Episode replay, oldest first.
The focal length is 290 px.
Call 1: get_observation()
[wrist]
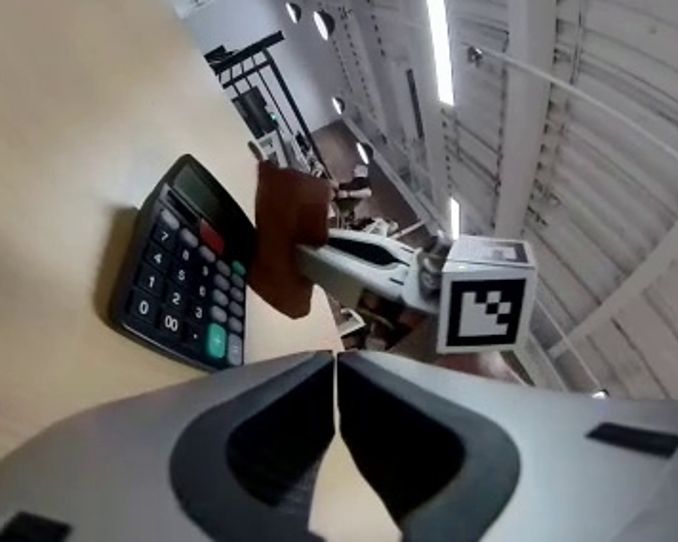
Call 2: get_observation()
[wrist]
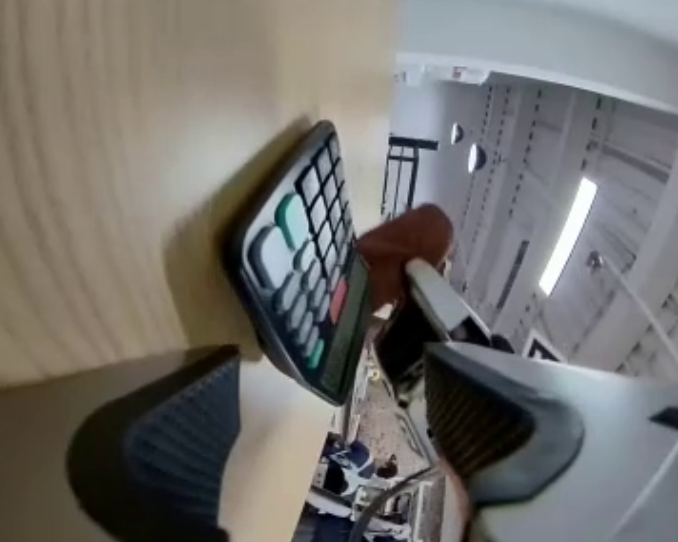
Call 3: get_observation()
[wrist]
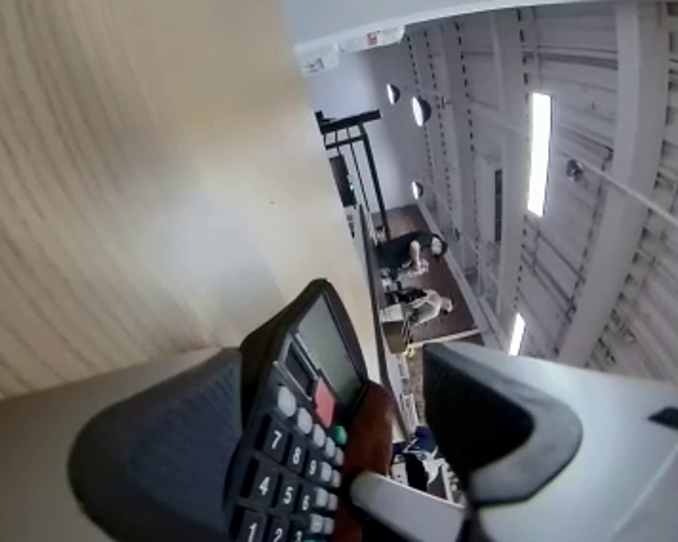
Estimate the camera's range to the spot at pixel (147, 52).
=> 0.3 feet
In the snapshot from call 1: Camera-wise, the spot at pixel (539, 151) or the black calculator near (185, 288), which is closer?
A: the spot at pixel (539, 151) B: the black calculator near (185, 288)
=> B
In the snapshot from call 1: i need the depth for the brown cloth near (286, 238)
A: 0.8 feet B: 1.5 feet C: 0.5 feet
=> A
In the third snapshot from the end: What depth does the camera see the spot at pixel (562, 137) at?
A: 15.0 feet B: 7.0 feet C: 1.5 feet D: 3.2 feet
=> B
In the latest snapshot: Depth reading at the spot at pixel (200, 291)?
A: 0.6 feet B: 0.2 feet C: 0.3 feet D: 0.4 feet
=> D
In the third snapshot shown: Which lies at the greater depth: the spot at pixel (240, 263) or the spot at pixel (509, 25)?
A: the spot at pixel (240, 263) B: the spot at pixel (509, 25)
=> B
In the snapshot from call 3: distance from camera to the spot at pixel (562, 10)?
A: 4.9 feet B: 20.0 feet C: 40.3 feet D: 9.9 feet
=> A
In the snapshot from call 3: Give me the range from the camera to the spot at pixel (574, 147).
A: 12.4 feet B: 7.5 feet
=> B
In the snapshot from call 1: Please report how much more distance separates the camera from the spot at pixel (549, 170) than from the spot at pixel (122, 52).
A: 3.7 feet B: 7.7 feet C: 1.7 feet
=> B
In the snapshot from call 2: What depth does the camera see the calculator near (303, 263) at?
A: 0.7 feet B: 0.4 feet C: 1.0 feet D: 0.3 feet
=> B
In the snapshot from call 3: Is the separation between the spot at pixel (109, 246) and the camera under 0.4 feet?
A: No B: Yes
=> B
